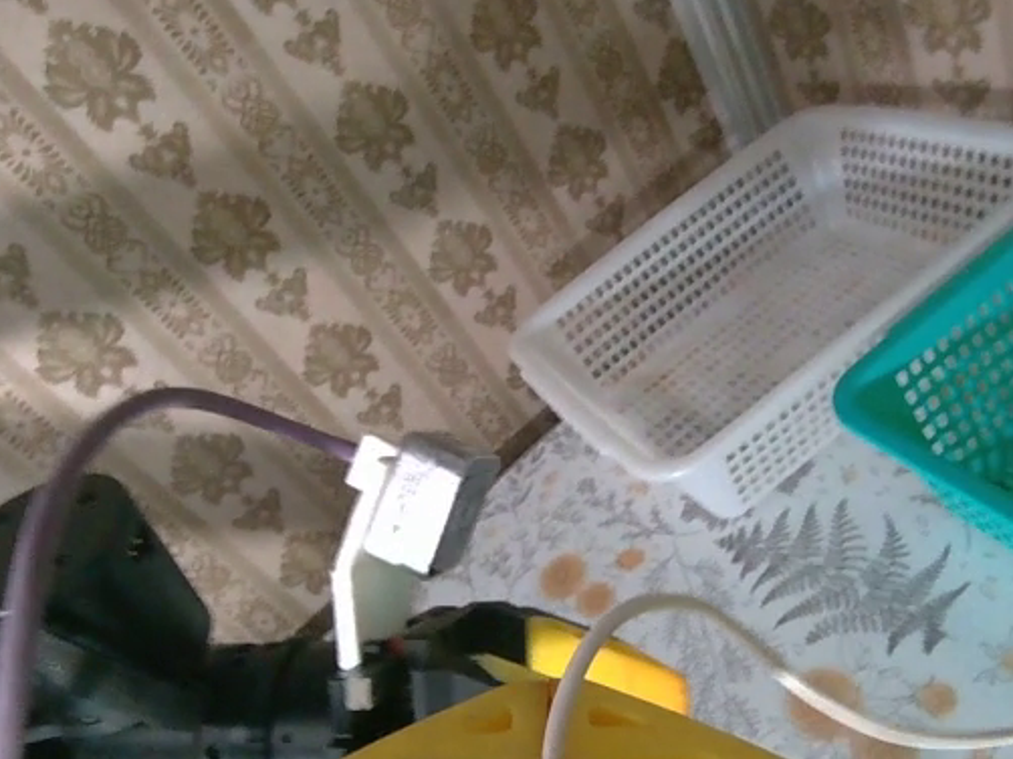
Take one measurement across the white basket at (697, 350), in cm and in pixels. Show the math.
True span: about 35.2 cm
Edge pixels: (597, 447), (989, 123)
Span in pixels = sqrt((989 - 597)^2 + (447 - 123)^2) = 509 px
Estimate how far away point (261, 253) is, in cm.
62.0
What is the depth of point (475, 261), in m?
0.71
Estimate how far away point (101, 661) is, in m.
0.21
